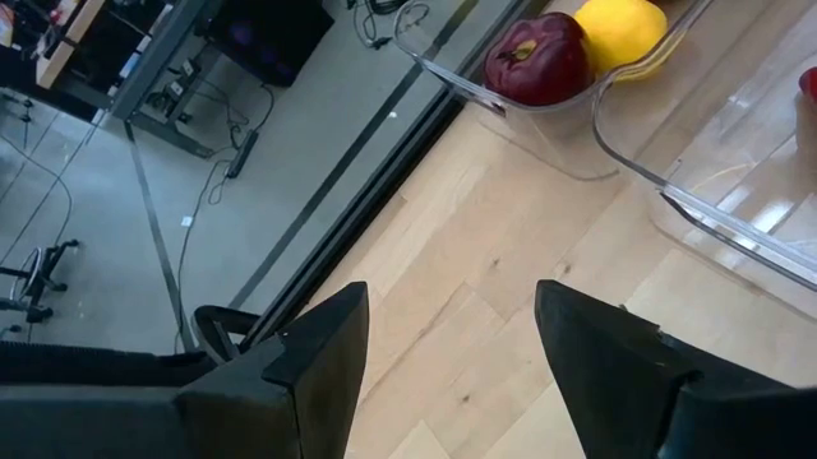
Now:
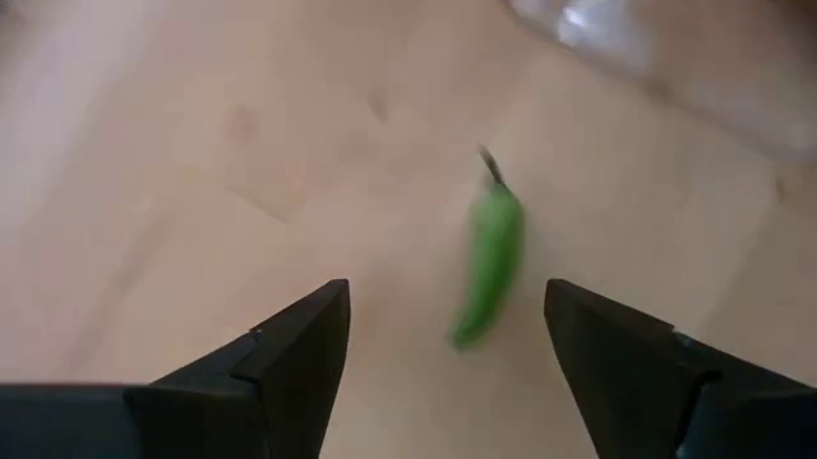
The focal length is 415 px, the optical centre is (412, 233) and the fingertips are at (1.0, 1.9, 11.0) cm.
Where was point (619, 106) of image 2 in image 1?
[720, 291]
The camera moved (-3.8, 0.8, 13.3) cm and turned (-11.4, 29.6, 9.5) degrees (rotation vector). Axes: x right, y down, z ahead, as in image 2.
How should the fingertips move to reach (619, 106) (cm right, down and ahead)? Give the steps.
Match in image 1: (720, 291)
Lens distortion: small
Corrected for the turn = (720, 291) rotated by (11.4, -29.6, -9.5) degrees = (461, 178)
Disparity in x = 461 - 619 = -158 px
Pixels from centre = 461 - 412 = 49 px
Depth = (focal length * move right - pixels from centre * move ahead) / disparity = (415 * (-3.8) - 49 * 13.3) / (-158) = (-1577 - 651.7) / (-158) = -2228.7 / (-158) = 14.1 cm
Right of the camera = (x - centre x) * depth / focal length = (619 - 412) * 14.1 / 415 = 7.0 cm
Down from the camera = (y - centre y) * depth / focal length = (106 - 233) * 14.1 / 415 = -4.3 cm
From the fingertips = (right, down, depth) - fingertips = (7.0, -4.3, 14.1) - (1.0, 1.9, 11.0) = (6.0, -6.2, 3.1) cm
Would closing now pinch that exact spot? no
